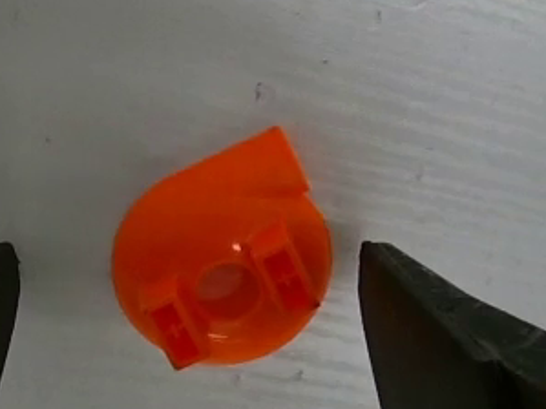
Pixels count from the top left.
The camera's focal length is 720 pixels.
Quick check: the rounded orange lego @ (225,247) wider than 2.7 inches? No
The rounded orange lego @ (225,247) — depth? 5.5 inches
